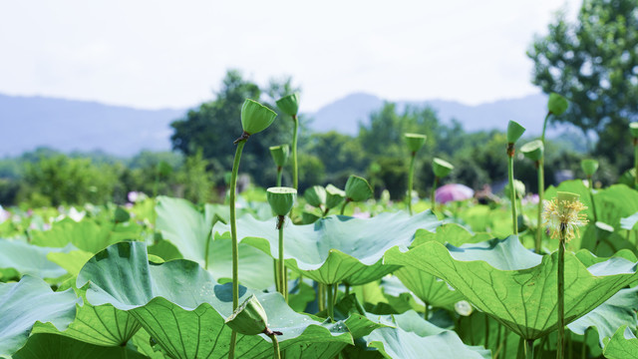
3D distance between the thin green stalk at (540, 203) and the large green lotus leaf at (336, 244) (meters): 0.7
more remote of the thin green stalk at (540, 203) and point (109, 256): thin green stalk at (540, 203)
the large green lotus leaf at (336, 244) z distance from camera (meters): 2.0
